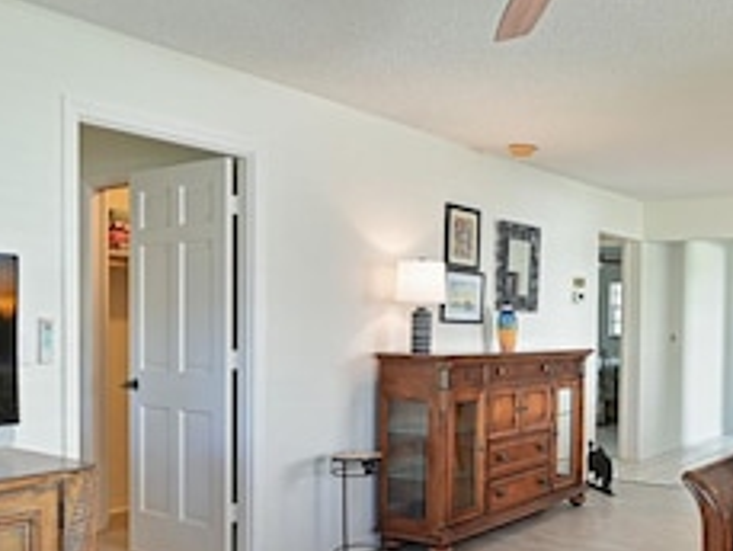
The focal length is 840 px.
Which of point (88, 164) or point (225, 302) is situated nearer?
point (225, 302)

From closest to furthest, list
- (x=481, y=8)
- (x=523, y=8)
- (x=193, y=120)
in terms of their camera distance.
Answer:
1. (x=523, y=8)
2. (x=481, y=8)
3. (x=193, y=120)

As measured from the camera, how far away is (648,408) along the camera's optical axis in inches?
295

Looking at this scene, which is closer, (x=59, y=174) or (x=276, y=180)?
(x=59, y=174)

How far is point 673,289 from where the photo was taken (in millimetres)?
7922

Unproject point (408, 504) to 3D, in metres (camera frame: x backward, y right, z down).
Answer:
(-4.58, 0.25, 1.28)

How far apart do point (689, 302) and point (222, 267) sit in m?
5.37

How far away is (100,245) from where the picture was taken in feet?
17.9

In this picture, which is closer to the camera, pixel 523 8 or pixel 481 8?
pixel 523 8

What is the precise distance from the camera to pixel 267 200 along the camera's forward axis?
14.2 feet

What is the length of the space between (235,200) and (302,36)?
965 mm

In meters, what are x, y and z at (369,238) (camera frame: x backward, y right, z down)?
(-4.83, 0.06, -0.18)

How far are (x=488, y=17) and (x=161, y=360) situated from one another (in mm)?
2483

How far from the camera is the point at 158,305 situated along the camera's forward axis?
4.65 meters

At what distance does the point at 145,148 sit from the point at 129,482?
1.89 metres

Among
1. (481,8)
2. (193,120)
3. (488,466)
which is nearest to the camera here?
(481,8)

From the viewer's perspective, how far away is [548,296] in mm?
6379

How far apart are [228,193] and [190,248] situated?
384mm

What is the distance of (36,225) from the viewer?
11.4 ft

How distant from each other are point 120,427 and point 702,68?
12.9 ft

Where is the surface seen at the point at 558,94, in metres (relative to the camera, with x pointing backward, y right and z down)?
(-4.17, 0.98, -0.88)

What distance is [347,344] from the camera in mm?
4692

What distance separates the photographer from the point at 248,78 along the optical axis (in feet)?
13.9
